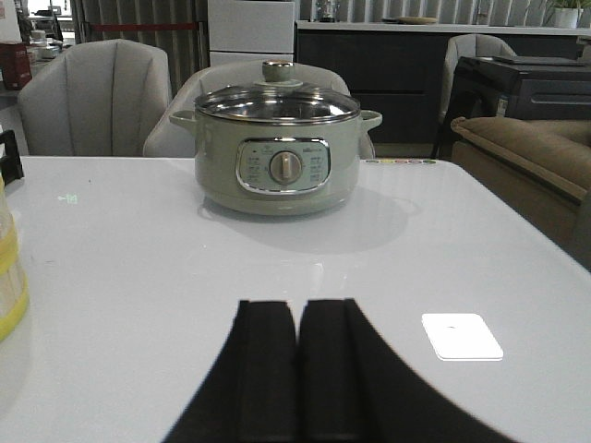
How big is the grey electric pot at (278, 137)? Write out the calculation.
Actual size ≈ 25.1 cm
Opposite edges: (196, 99), (352, 189)
Size in the image = √((352 − 196)² + (189 − 99)²) = 180 px
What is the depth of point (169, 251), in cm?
53.5
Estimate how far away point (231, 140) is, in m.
0.570
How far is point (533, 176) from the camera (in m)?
1.236
